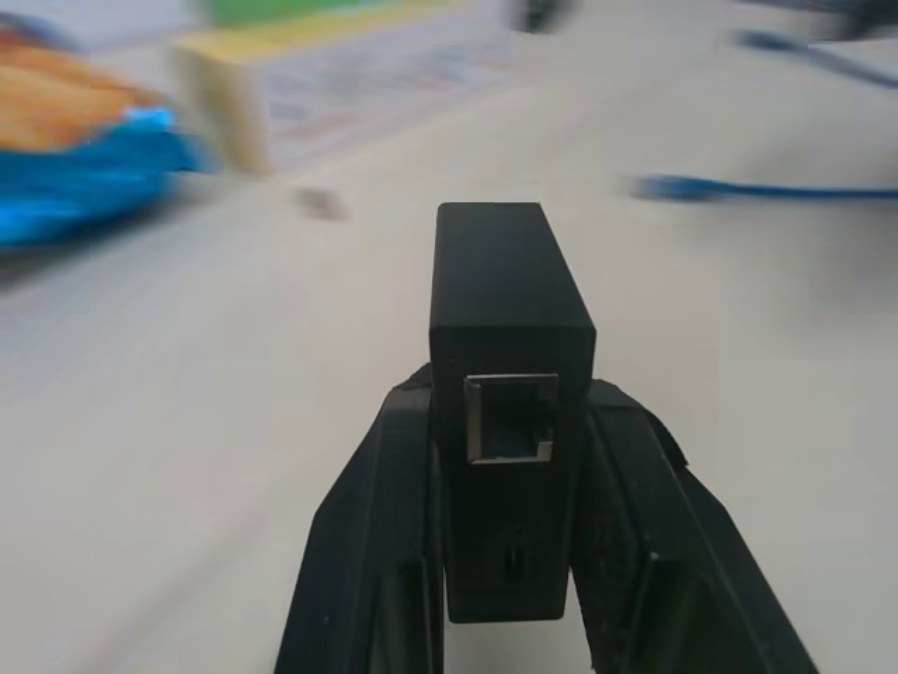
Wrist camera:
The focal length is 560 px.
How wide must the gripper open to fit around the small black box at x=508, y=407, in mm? Probably around 19 millimetres.
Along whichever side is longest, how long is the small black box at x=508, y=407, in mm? About 70 millimetres, I think.
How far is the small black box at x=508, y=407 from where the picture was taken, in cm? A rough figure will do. Somewhere near 7 centimetres.
